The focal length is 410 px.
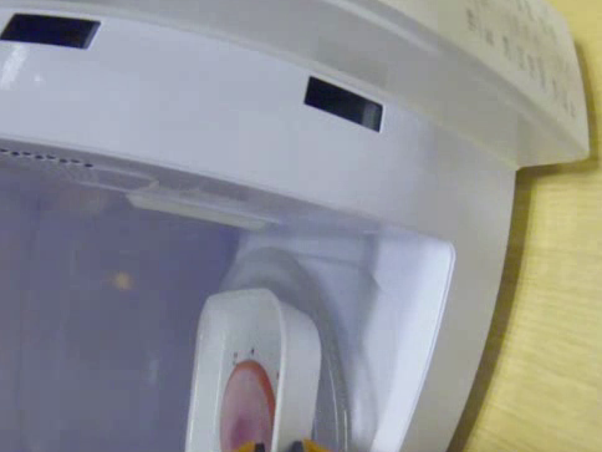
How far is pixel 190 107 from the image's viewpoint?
0.288ft

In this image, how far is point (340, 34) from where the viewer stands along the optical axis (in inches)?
3.23

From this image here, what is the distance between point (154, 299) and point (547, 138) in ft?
1.060

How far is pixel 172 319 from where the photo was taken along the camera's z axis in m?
0.336

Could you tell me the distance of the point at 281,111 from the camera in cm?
9.8

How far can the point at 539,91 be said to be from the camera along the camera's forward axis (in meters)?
0.093

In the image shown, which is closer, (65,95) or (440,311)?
(65,95)

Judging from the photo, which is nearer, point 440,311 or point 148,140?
point 148,140

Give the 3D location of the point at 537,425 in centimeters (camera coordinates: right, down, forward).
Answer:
(8.9, 7.5, 10.7)

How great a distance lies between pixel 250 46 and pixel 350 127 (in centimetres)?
3.6

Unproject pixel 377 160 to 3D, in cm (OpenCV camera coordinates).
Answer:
(2.2, -2.2, 11.1)

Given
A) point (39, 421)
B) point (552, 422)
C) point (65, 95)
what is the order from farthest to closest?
point (39, 421) → point (552, 422) → point (65, 95)

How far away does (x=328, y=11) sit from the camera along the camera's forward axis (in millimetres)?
74

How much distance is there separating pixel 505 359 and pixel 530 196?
0.074 metres

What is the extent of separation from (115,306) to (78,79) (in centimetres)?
28.9

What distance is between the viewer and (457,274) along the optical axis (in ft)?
0.403

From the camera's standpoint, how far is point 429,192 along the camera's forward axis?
119 mm
